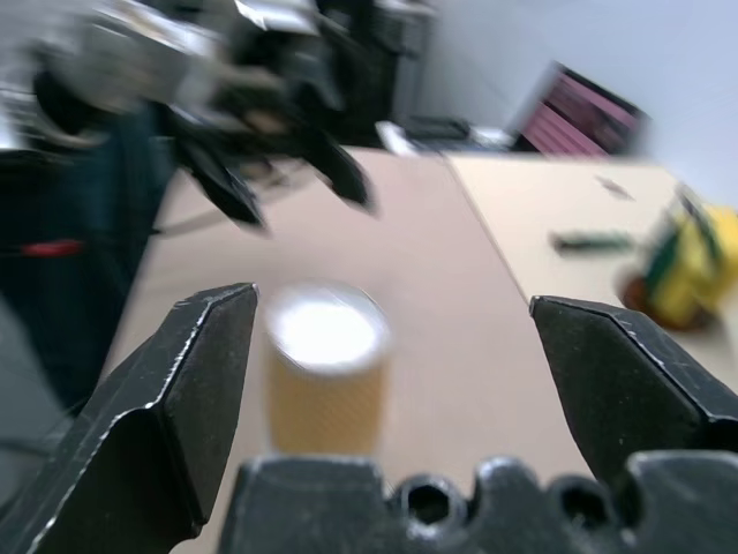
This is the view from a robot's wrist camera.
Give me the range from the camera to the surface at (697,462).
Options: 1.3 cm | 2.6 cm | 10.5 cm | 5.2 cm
5.2 cm
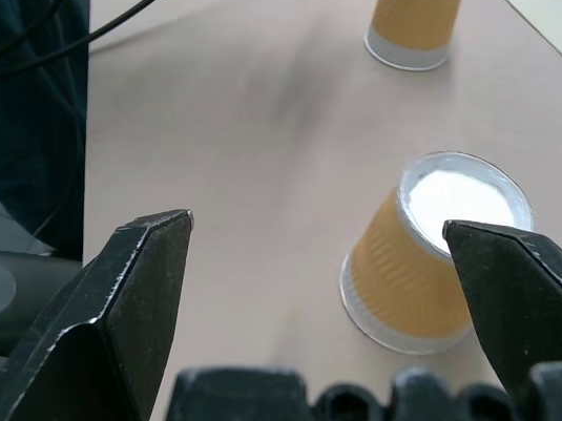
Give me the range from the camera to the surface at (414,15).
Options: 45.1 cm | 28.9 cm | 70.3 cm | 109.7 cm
28.9 cm
